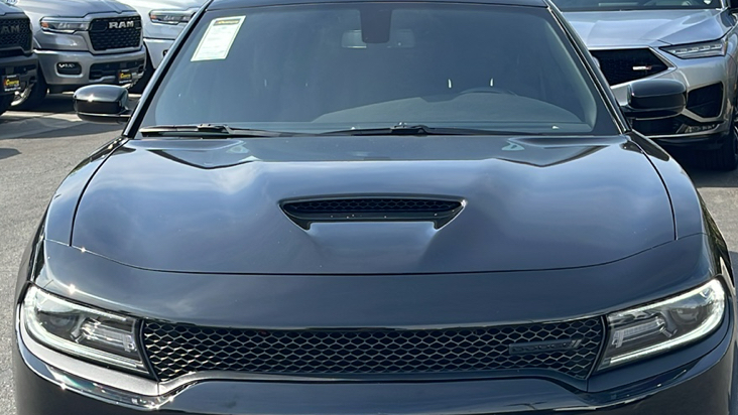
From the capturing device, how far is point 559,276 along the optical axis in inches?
129

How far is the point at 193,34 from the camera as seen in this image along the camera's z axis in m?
5.11

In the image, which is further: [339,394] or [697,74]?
[697,74]

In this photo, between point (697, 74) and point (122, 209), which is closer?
point (122, 209)

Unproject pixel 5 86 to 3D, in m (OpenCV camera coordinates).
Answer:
(-3.82, -1.27, 14.32)

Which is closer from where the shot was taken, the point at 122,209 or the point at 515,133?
the point at 122,209

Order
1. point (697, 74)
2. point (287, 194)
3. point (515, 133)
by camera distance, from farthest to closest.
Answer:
1. point (697, 74)
2. point (515, 133)
3. point (287, 194)

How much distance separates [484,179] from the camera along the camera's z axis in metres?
3.79

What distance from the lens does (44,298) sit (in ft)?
11.4

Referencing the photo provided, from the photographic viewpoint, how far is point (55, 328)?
341 centimetres

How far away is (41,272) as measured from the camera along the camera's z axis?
354 centimetres

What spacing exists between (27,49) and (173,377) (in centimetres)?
1222

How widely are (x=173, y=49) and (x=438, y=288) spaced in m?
2.20

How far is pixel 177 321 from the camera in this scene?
126 inches

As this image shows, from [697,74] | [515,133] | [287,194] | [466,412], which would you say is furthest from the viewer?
[697,74]

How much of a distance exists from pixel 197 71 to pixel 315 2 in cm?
53

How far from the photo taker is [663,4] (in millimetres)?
11323

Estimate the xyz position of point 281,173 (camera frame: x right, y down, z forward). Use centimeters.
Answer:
(-25, -10, 386)

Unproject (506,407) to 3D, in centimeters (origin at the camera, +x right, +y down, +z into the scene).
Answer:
(32, 46, 309)

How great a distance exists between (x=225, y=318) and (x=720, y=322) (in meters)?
1.28

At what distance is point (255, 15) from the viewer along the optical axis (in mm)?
5077

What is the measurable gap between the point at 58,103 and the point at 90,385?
14.7 m

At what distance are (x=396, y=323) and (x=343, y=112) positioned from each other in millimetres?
1585
